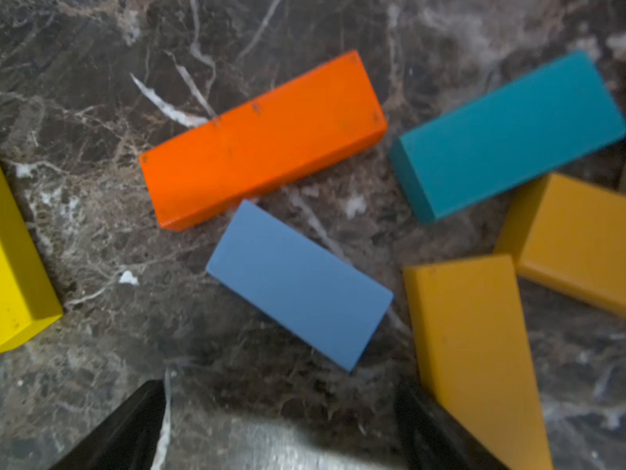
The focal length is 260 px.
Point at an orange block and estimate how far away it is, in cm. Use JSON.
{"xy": [319, 120], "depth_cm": 9.3}
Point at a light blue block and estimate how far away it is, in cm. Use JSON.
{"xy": [329, 304], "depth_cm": 8.9}
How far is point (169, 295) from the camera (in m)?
0.11
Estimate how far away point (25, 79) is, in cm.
13.0
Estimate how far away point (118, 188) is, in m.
0.12
